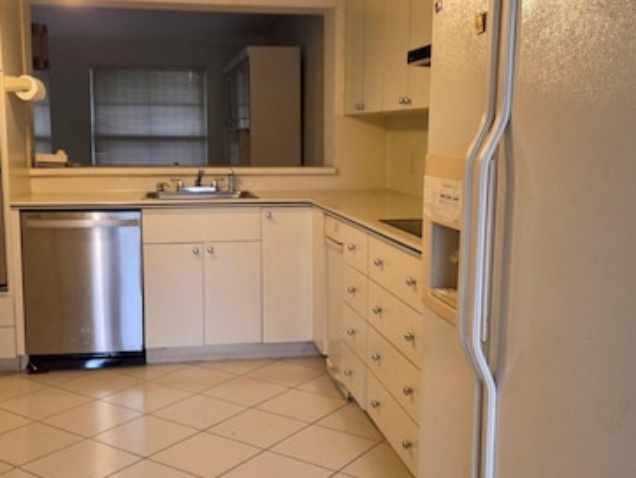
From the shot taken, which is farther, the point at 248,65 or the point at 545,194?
the point at 248,65

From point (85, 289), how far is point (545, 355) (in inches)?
114

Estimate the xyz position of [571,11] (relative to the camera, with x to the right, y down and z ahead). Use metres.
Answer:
(0.39, -0.35, 1.09)

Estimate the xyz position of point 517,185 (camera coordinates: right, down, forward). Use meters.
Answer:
(0.36, -0.10, 1.26)

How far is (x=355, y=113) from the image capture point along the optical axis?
418cm

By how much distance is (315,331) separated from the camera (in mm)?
3860

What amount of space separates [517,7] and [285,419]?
2.21 meters

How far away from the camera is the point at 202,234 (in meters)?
3.70

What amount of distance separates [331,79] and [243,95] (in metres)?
2.04

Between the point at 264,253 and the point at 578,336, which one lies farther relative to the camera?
the point at 264,253

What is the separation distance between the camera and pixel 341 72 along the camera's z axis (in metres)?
4.32

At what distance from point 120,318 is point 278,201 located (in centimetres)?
106

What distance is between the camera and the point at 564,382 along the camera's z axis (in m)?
1.12

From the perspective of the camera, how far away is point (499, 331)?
1322 millimetres

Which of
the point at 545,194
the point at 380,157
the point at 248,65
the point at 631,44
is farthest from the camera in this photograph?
the point at 248,65

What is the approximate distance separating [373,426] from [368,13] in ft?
7.22

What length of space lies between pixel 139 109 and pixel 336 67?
12.5 ft

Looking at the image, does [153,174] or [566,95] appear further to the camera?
[153,174]

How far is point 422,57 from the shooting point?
2579 millimetres

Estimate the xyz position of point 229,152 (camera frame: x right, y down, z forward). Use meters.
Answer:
(-0.97, -0.95, 7.54)

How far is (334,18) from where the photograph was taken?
4338 millimetres

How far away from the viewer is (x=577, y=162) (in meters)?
1.09

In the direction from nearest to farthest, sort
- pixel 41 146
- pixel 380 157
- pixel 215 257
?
pixel 215 257
pixel 380 157
pixel 41 146
